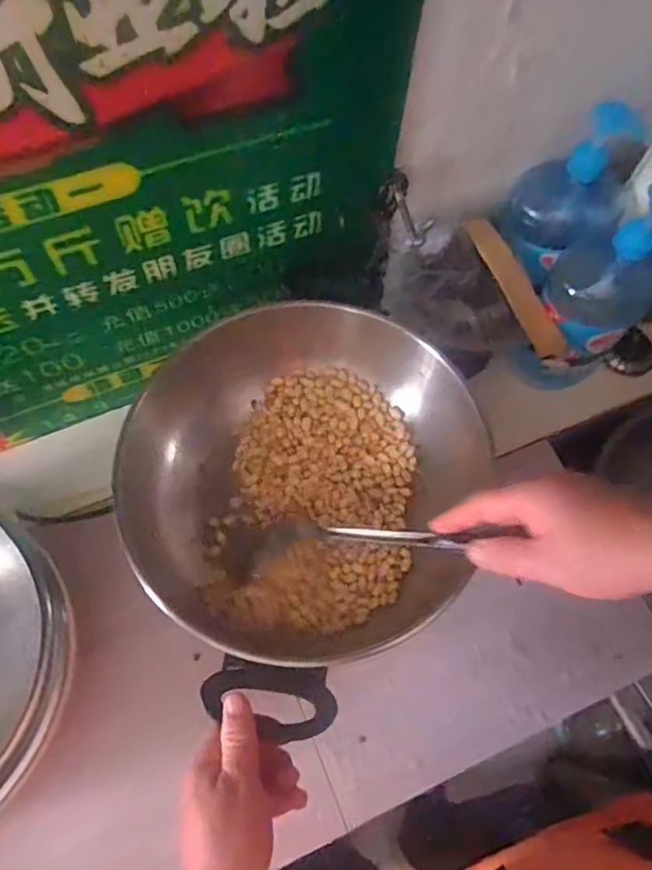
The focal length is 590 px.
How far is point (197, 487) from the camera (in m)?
0.494
